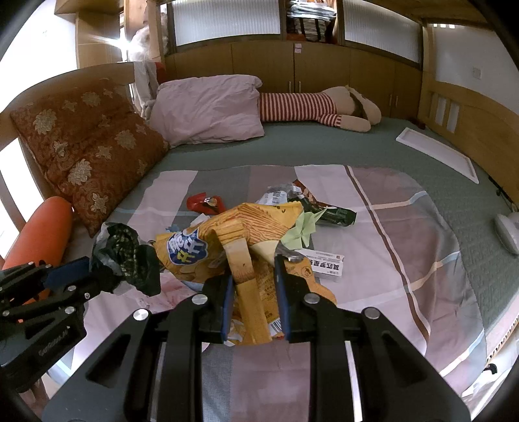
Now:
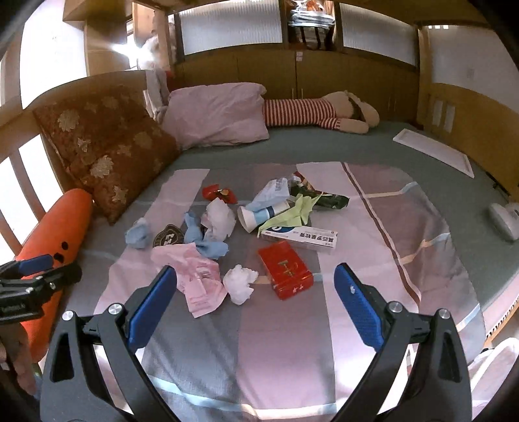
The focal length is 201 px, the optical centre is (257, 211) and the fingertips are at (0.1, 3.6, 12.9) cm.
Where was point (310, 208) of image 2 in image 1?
[312, 228]
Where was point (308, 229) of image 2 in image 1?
[311, 252]
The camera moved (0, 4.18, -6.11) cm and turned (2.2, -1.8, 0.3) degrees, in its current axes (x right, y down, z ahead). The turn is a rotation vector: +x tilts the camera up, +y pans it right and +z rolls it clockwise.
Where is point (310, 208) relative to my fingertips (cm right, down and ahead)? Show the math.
Same point in image 1: (312, 228)
Lens distortion: small
With the camera's turn undone = (312, 228) rotated by (-2.2, 1.8, -0.3) degrees = (319, 236)
Disparity in y = 236 − 208 = 28 px
Pixels from centre = 236 − 211 = 25 px
Depth = (focal length × move down − pixels from centre × move ahead) ÷ disparity = (201 × 4.18 − 25 × (-6.11)) ÷ 28 = (840.18 − (-152.75)) ÷ 28 = 992.93 ÷ 28 = 35.5 cm
Right of the camera ≈ 9.7 cm
Down from the camera ≈ -0.4 cm
Offset = (right, down, depth) − fingertips = (9.7, -0.4, 35.5) − (0.1, 3.6, 12.9) = (9.6, -4.0, 22.6) cm
If I closed now, would that point be between the fingertips? no
